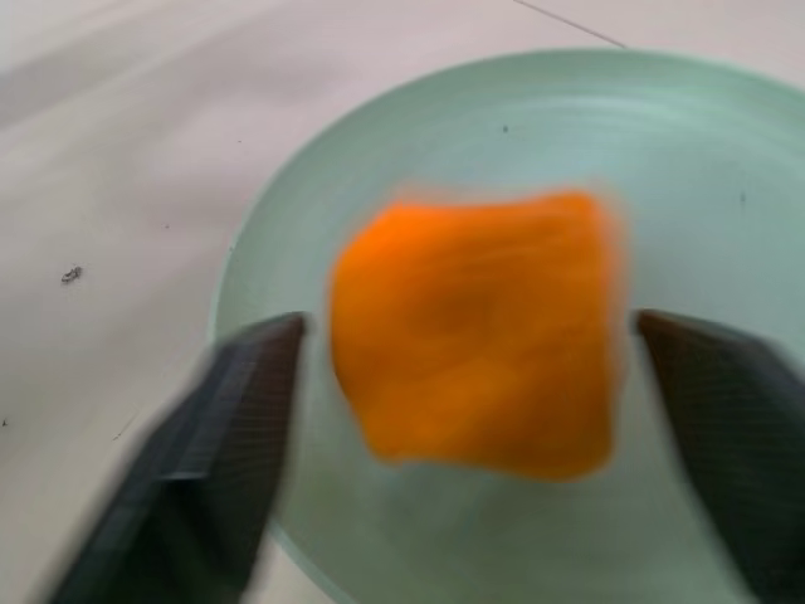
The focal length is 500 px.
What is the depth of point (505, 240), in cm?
9.7
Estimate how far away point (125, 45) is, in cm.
28.8
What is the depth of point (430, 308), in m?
0.090
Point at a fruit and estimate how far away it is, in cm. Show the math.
Location: (479, 332)
Opposite edges: (329, 322), (612, 337)
Apparent size = sqrt((612 - 329)**2 + (337 - 322)**2) = 283 px
Real size ~ 5.5 cm
Distance = focal length * real size / apparent size = 500 * 5.5 / 283 = 9.7 cm
